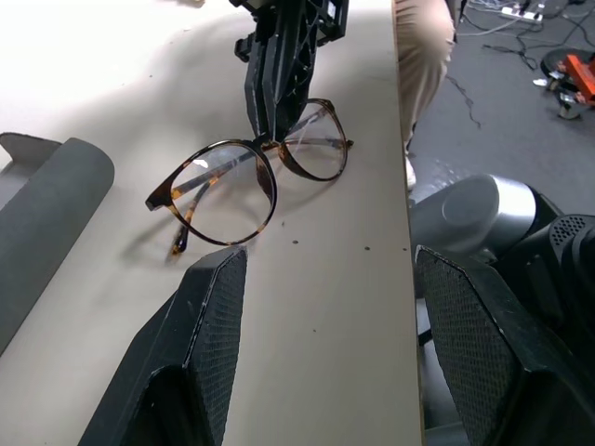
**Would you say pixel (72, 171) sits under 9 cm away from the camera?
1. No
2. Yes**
1.

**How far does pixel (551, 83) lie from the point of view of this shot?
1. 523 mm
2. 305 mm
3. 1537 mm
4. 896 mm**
3.

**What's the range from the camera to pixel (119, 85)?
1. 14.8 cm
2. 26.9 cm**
2.

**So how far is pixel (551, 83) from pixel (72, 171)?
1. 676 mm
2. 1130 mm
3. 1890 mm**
3.

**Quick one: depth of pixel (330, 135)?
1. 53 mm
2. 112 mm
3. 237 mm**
3.

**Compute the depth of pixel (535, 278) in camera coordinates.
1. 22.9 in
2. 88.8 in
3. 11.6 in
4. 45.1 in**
3.

